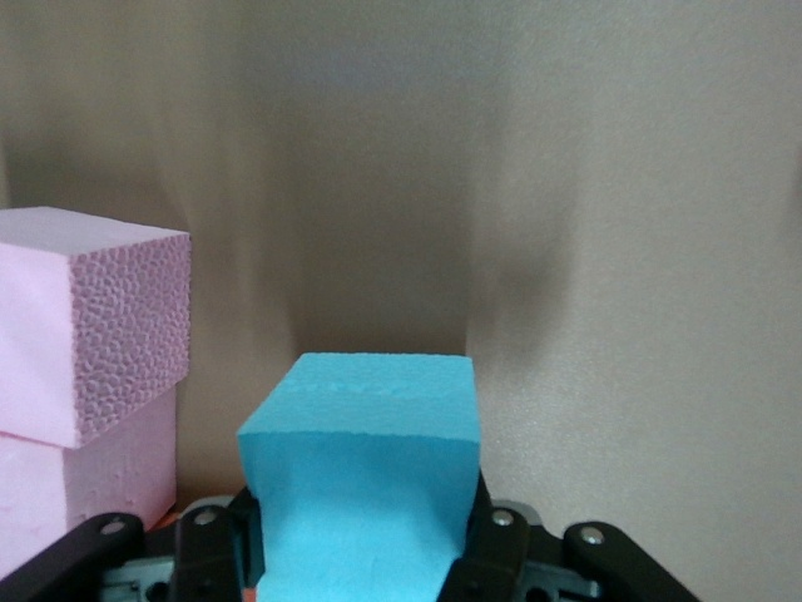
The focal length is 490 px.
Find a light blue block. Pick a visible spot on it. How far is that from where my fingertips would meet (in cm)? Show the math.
Where the fingertips would meet: at (374, 490), depth: about 16.4 cm
Light blue block: at (360, 448), depth: about 11.3 cm
Ahead = object depth - fingertip depth = 11.3 - 16.4 = -5.1 cm
Right of the fingertips: about 0.0 cm
Down from the fingertips: about -2.9 cm
Straight-line distance = sqrt(ahead^2 + right^2 + down^2) = sqrt((-5.1)^2 + 0.0^2 + (-2.9)^2) = 5.9 cm
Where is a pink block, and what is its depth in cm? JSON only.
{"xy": [93, 287], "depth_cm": 14.0}
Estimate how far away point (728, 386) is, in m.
0.169
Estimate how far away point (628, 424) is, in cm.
17.8
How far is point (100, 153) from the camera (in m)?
0.182
